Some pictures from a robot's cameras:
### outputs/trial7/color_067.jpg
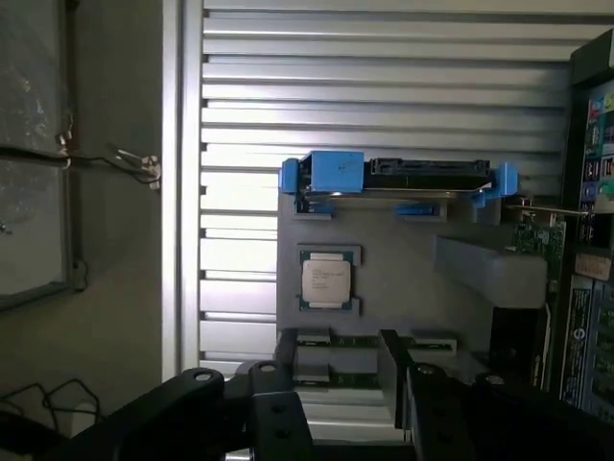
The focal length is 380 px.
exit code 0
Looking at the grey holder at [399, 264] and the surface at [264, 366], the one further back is the grey holder at [399, 264].
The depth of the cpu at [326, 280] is 13.2 inches.
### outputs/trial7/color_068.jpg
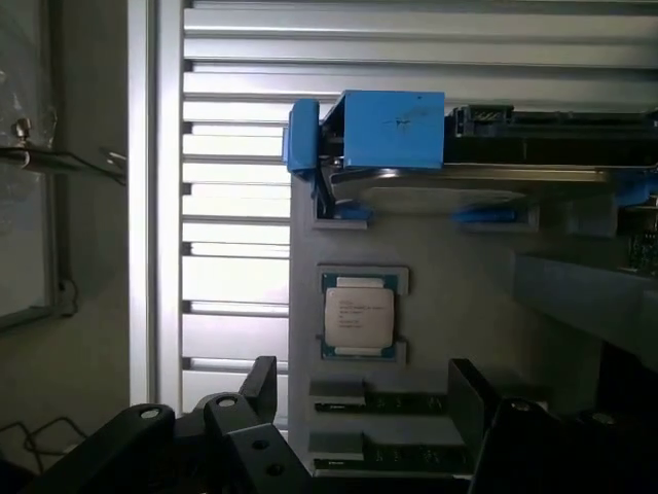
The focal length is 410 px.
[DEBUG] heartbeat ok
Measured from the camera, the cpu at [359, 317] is 9.9 inches away.
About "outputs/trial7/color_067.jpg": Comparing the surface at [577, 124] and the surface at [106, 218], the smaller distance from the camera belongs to the surface at [577, 124].
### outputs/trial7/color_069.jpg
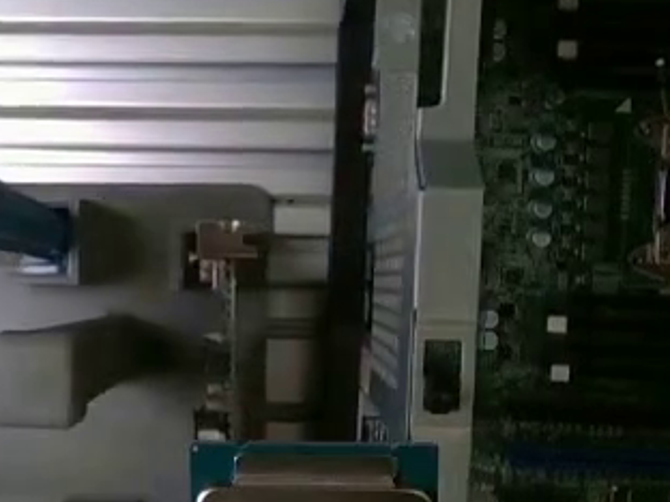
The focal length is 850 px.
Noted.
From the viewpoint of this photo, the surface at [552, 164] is 15.1 inches away.
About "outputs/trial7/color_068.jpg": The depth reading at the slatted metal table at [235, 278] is 10.8 inches.
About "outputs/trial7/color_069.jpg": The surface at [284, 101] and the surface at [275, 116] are 0.3 inches apart.
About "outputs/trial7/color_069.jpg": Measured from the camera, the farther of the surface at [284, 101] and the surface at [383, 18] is the surface at [284, 101].
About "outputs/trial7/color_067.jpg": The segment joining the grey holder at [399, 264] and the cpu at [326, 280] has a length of 2.7 inches.
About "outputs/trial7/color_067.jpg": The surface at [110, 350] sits 48.7 inches from the camera.
